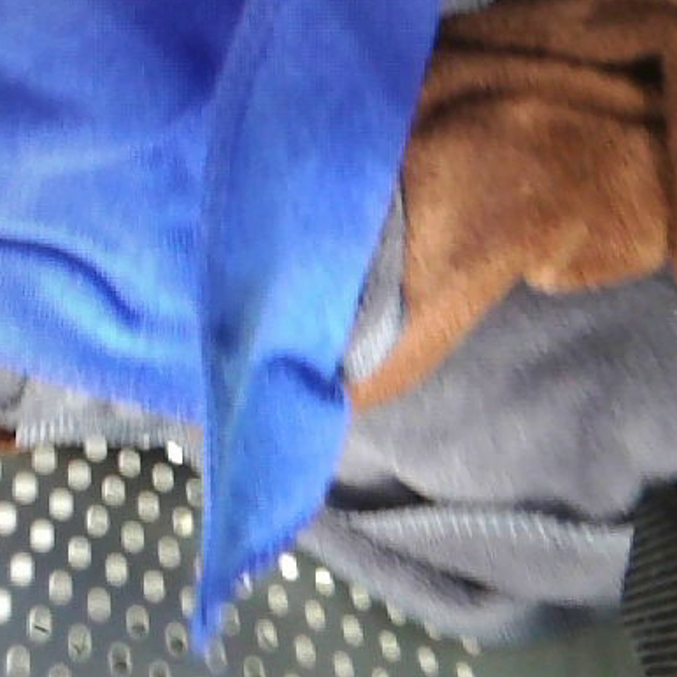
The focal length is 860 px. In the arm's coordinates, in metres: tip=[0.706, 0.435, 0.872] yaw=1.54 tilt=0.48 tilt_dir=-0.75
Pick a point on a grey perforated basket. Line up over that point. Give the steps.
Grey perforated basket: at (111, 651)
Going straight down, the gripper lands at: (399, 264)
Gap right in the picture ~ -0.047 m
Gap up in the picture ~ -0.089 m
Picture right, in the arm's axes = (cos(yaw), sin(yaw)) = (cos(1.54), sin(1.54)) = (0.031, 1.000)
Picture up, in the arm's axes = (-sin(yaw), cos(yaw)) = (-1.000, 0.031)
Move = gap right * picture right + gap up * picture up = -0.047 * (0.031, 1.000) + (-0.089) * (-1.000, 0.031) = (0.088, -0.050) m
Target = tip + move = (0.706, 0.435) + (0.088, -0.050) = (0.794, 0.385) m
Distance to move = sqrt(0.088**2 + (-0.050)**2) = 0.101 m
Lined up before the move (within 0.02 m)? 0.101 >= 0.02, so no
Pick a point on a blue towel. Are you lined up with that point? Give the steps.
Blue towel: at (78, 178)
Going straight down, the gripper lands at: (399, 264)
Gap right in the picture ~ -0.066 m
Gap up in the picture ~ 0.011 m
Picture right, in the arm's axes = (cos(yaw), sin(yaw)) = (cos(1.54), sin(1.54)) = (0.031, 1.000)
Picture up, in the arm's axes = (-sin(yaw), cos(yaw)) = (-1.000, 0.031)
Move = gap right * picture right + gap up * picture up = -0.066 * (0.031, 1.000) + 0.011 * (-1.000, 0.031) = (-0.013, -0.066) m
Target = tip + move = (0.706, 0.435) + (-0.013, -0.066) = (0.693, 0.369) m
Distance to move = sqrt((-0.013)**2 + (-0.066)**2) = 0.067 m
Lined up (within 0.02 m)? 0.067 >= 0.02, so no
